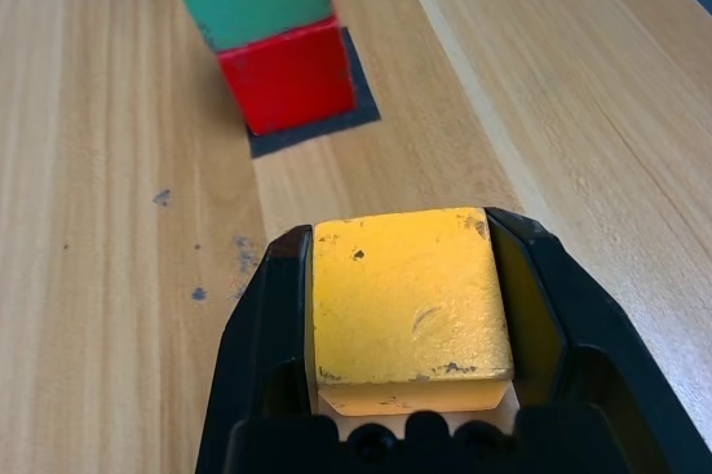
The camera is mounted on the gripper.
Cutting away the image from the top down, is the yellow block located at (410, 322) gone before the red block located at (288, 80)?
[A] yes
[B] no
Answer:
[B] no
Putting the yellow block located at (410, 322) into the spot the red block located at (288, 80) currently occupies means moving it which way in the image, left or right?
[A] right
[B] left
Answer:
[B] left
Reading the image from its top edge downward, does the red block located at (288, 80) come after the yellow block located at (410, 322)?
[A] no
[B] yes
Answer:
[A] no
Project the centers of the red block located at (288, 80) and the yellow block located at (410, 322) onto the image's horizontal axis. Which end of the resulting interval, left or right, comes from the yellow block located at (410, 322)?
[A] left
[B] right
Answer:
[B] right
